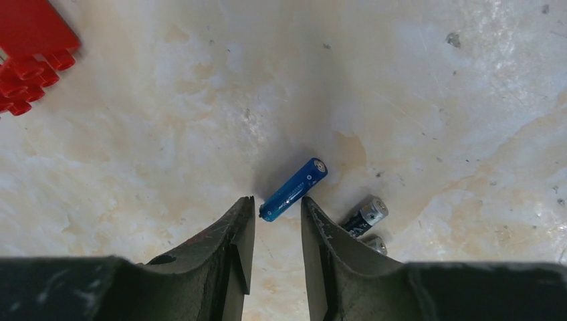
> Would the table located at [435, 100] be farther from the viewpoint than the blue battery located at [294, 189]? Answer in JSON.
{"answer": false}
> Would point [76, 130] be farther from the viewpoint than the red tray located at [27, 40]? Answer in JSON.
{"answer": true}
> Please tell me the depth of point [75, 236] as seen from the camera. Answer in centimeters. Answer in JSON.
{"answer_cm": 22.1}
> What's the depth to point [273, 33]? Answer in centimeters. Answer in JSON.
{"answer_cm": 11.4}
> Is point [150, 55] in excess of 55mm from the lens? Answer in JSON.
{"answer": true}
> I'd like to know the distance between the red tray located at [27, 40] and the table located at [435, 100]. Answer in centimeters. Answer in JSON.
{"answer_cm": 16.4}
